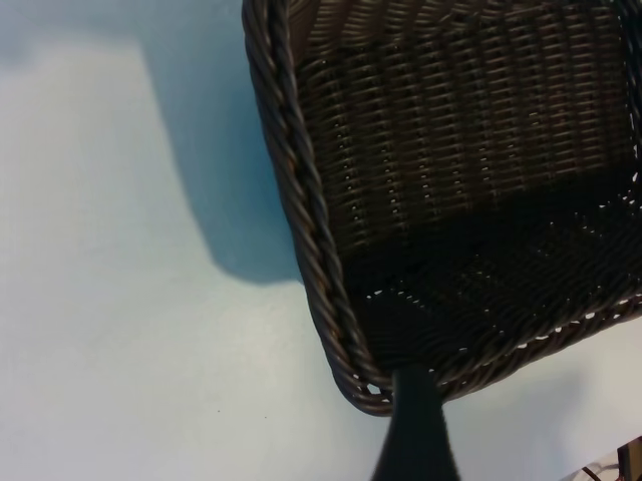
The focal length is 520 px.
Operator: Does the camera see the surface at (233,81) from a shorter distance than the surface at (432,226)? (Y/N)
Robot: Y
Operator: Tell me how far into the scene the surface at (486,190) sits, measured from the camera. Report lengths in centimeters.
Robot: 34.0cm
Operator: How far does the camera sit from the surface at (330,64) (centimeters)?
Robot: 28.4cm
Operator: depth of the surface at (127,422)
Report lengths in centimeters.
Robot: 30.3cm
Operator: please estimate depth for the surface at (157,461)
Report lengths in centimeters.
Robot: 31.5cm
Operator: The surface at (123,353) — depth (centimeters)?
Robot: 29.4cm
